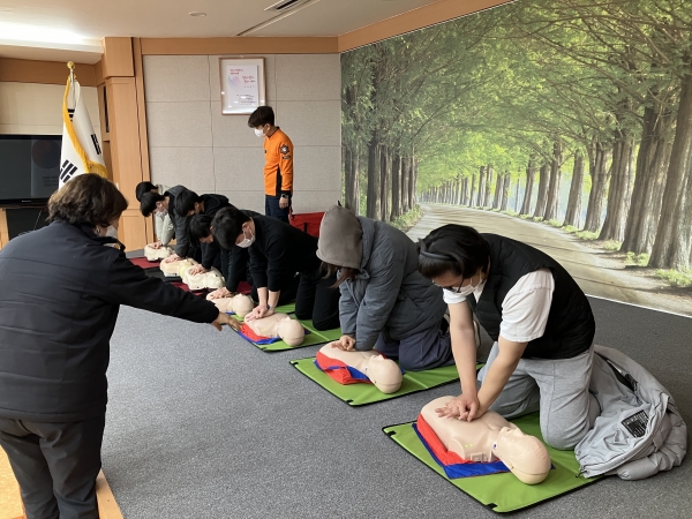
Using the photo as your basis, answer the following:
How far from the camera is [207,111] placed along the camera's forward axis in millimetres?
6945

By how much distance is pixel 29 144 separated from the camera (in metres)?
6.50

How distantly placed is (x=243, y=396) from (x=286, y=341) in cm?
66

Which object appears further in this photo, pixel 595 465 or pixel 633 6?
pixel 633 6

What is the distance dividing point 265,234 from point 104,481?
1.77 m

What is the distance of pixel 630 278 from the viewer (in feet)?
13.8

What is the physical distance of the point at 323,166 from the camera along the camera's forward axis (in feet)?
23.7

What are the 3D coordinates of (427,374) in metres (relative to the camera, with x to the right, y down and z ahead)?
(0.43, 0.61, 2.85)

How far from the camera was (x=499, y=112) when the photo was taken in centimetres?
509

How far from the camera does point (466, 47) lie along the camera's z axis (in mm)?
5352

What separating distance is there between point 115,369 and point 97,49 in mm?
5284

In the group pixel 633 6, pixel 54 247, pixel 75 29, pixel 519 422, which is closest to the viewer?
pixel 54 247

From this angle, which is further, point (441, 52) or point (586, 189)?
point (441, 52)

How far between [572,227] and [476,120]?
4.93 feet

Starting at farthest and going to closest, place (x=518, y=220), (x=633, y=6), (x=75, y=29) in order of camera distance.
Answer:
(x=75, y=29) > (x=518, y=220) > (x=633, y=6)

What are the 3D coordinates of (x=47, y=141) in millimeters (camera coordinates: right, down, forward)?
(-3669, -1455, 6578)

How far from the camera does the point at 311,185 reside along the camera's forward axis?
7215mm

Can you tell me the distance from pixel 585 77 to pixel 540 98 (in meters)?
0.43

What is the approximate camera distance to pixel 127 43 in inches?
259

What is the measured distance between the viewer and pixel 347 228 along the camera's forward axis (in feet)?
8.64

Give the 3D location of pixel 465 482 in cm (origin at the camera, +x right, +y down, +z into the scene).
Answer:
(43, 81, 193)

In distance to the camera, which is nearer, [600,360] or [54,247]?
[54,247]

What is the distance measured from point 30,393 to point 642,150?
4.22 m
